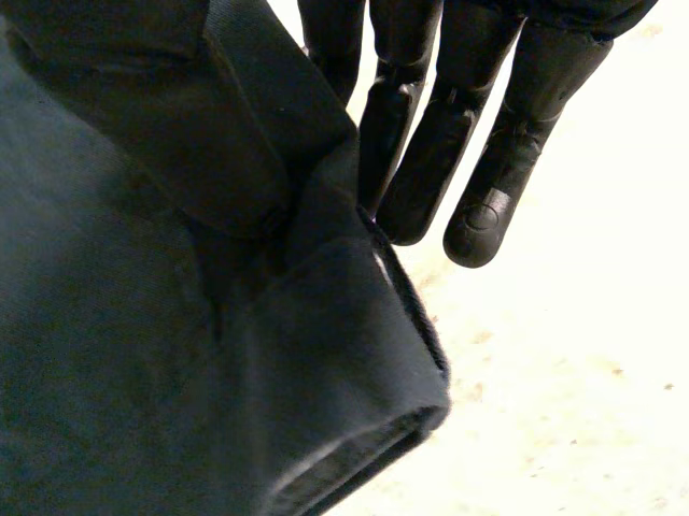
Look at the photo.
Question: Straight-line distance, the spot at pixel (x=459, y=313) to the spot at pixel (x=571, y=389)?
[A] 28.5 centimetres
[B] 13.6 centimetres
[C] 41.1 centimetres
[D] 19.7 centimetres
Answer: D

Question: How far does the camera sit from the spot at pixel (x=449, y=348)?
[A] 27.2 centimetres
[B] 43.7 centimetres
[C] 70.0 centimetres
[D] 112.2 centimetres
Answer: C

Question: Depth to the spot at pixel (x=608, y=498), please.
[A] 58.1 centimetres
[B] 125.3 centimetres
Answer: A

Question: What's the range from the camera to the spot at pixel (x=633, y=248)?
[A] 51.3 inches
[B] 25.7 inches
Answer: B

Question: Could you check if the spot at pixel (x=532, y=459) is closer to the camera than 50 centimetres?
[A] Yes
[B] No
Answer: B

